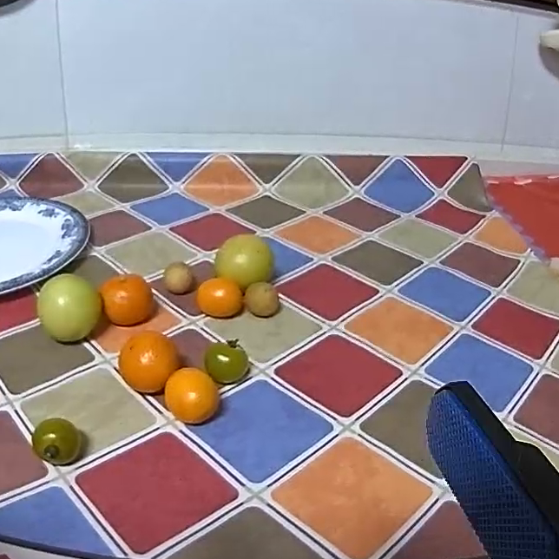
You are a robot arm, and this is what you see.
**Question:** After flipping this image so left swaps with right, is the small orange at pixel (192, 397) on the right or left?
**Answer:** Right.

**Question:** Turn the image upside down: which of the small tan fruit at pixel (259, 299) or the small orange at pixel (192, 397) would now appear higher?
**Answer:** The small orange.

